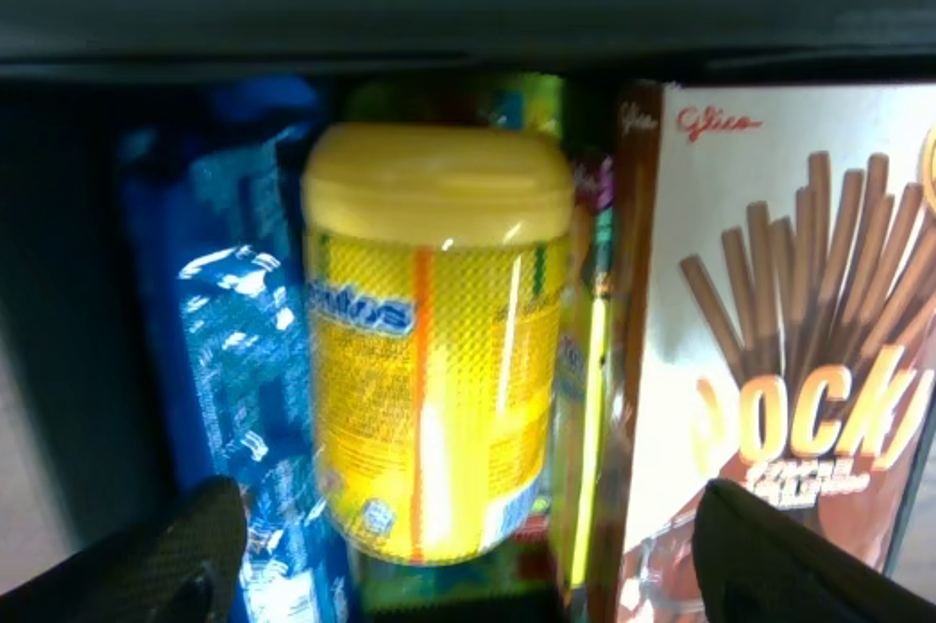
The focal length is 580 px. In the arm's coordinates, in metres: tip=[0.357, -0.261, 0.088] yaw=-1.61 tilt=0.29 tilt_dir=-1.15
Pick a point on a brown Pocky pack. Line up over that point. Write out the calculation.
Brown Pocky pack: pixel (811, 192)
Where the gripper would land: (432, 440)
Offset right in the picture ≈ 0.064 m
Offset up in the picture ≈ 0.049 m
Picture right, in the arm's axes = (cos(yaw), sin(yaw)) = (cos(-1.61), sin(-1.61)) = (-0.039, -0.999)
Picture up, in the arm's axes = (-sin(yaw), cos(yaw)) = (0.999, -0.039)
Move = offset right * picture right + offset up * picture up = 0.064 * (-0.039, -0.999) + 0.049 * (0.999, -0.039) = (0.046, -0.066) m
Goal = tip + move = (0.357, -0.261) + (0.046, -0.066) = (0.403, -0.327) m
Length of the move = sqrt(0.046^2 + (-0.066)^2) = 0.080 m
Lined up before the move (within 0.02 m)? 0.080 >= 0.02, so no
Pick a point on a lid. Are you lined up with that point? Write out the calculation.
Lid: pixel (414, 185)
Where the gripper would land: (432, 440)
Offset right in the picture ≈ -0.002 m
Offset up in the picture ≈ 0.049 m
Picture right, in the arm's axes = (cos(yaw), sin(yaw)) = (cos(-1.61), sin(-1.61)) = (-0.039, -0.999)
Picture up, in the arm's axes = (-sin(yaw), cos(yaw)) = (0.999, -0.039)
Move = offset right * picture right + offset up * picture up = -0.002 * (-0.039, -0.999) + 0.049 * (0.999, -0.039) = (0.049, 0.000) m
Goal = tip + move = (0.357, -0.261) + (0.049, 0.000) = (0.406, -0.261) m
Length of the move = sqrt(0.049^2 + 0.000^2) = 0.049 m
Lined up (within 0.02 m)? 0.049 >= 0.02, so no
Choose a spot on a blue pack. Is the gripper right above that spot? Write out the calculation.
Blue pack: pixel (212, 163)
Where the gripper would land: (432, 440)
Offset right in the picture ≈ -0.038 m
Offset up in the picture ≈ 0.051 m
Picture right, in the arm's axes = (cos(yaw), sin(yaw)) = (cos(-1.61), sin(-1.61)) = (-0.039, -0.999)
Picture up, in the arm's axes = (-sin(yaw), cos(yaw)) = (0.999, -0.039)
Move = offset right * picture right + offset up * picture up = -0.038 * (-0.039, -0.999) + 0.051 * (0.999, -0.039) = (0.052, 0.036) m
Goal = tip + move = (0.357, -0.261) + (0.052, 0.036) = (0.409, -0.225) m
Length of the move = sqrt(0.052^2 + 0.036^2) = 0.063 m
Lined up (within 0.02 m)? 0.063 >= 0.02, so no
